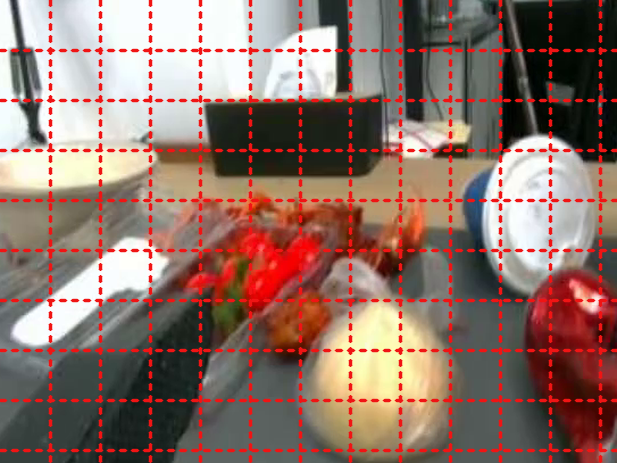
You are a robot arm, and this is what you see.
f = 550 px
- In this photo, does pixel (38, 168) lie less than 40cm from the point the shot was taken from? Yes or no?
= No.
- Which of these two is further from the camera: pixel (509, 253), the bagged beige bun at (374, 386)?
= pixel (509, 253)
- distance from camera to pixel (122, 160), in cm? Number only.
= 63.6
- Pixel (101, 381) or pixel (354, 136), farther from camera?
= pixel (354, 136)
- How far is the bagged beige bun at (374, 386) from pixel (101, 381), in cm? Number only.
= 22.8
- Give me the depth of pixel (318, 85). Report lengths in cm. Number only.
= 79.8
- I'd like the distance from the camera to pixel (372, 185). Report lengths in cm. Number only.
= 74.5
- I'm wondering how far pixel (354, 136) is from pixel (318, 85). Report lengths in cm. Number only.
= 8.4
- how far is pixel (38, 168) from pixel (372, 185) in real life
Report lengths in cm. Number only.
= 38.7
